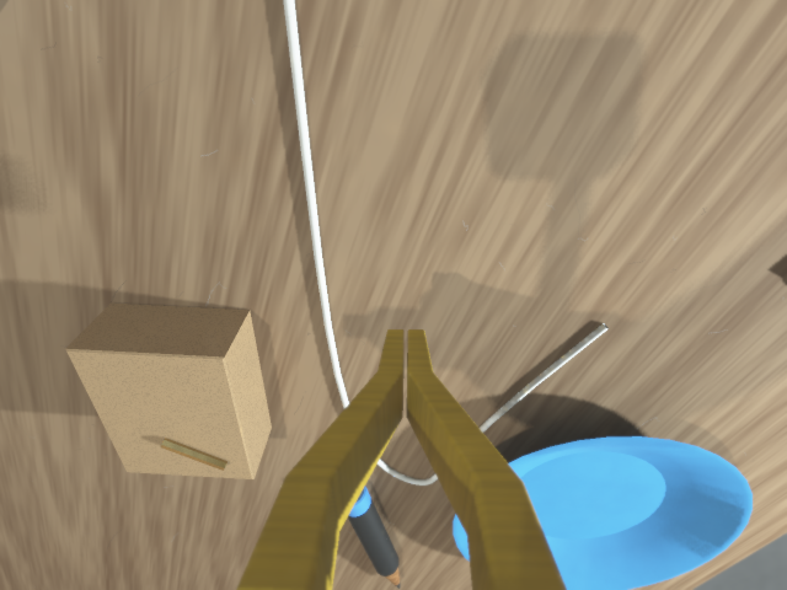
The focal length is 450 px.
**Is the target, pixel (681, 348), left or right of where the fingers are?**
Right.

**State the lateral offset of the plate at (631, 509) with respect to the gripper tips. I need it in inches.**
Right: 5.8 in.

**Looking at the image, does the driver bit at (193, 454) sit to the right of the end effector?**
No.

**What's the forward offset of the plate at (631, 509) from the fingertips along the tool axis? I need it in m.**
Approx. 0.059 m.

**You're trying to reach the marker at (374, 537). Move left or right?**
Left.

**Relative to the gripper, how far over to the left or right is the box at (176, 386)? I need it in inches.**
Left: 4.0 in.

